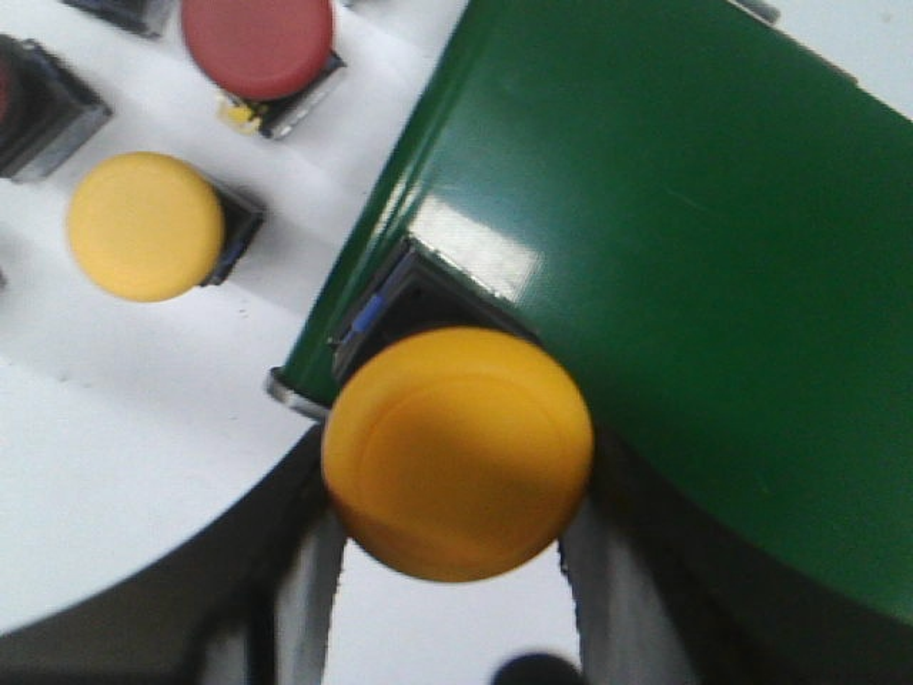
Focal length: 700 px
Okay, the yellow cap @ x=458, y=438 versus the yellow button @ x=144, y=221: which one's closer to the camera?
=> The yellow cap.
How far should the jaws open to grab the yellow cap @ x=458, y=438?
=> 38 mm.
What is the depth value of the red button @ x=261, y=49?
=> 177 mm.
